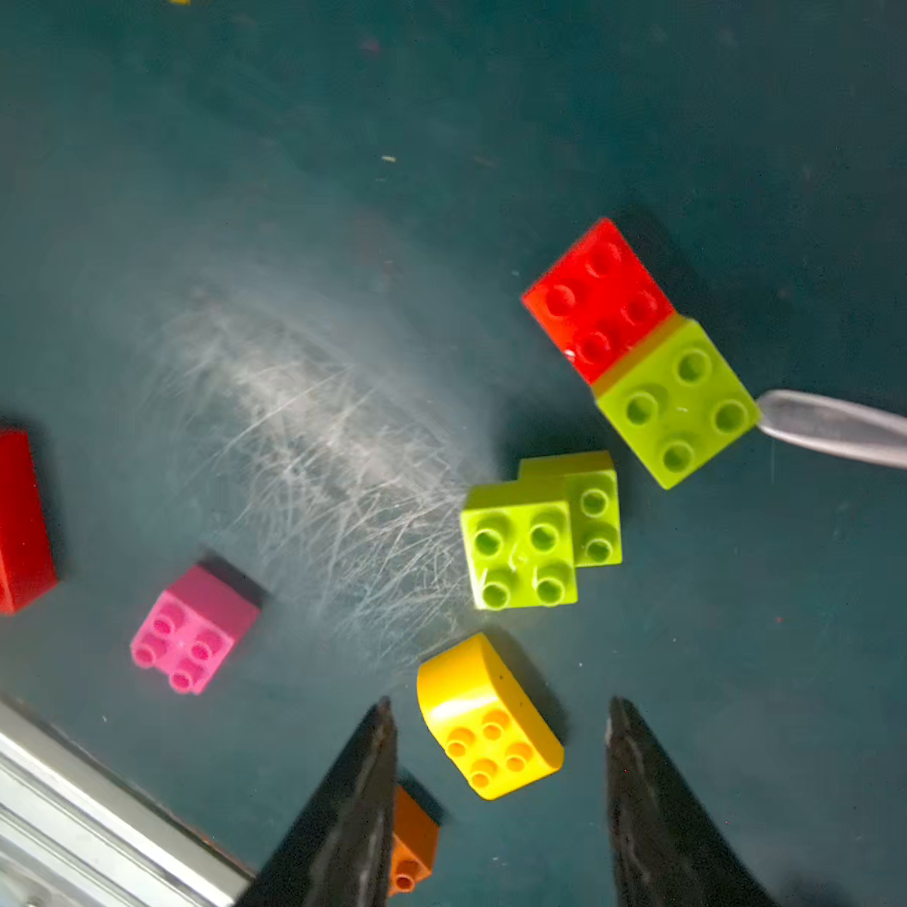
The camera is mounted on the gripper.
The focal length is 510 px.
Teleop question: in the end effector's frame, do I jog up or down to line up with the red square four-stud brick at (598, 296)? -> up
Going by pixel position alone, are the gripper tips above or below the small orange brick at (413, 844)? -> above
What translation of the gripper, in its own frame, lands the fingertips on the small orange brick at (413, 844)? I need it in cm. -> 3.2 left, 14.9 down and 5.9 forward
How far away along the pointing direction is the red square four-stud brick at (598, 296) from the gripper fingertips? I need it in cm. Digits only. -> 8.1
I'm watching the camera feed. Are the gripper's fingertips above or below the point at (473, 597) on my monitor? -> below
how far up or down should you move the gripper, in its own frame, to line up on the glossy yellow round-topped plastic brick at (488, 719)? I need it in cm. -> 7.9 down
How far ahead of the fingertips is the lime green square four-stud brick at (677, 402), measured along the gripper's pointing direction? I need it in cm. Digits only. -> 6.0
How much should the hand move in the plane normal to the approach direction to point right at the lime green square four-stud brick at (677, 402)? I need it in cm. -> 4.8 right and 3.9 up
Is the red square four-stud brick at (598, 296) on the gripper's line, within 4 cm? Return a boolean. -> false
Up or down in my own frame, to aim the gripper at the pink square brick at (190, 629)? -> down
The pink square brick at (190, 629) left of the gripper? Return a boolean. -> true
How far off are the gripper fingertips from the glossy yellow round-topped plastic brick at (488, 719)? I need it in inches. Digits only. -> 4.0
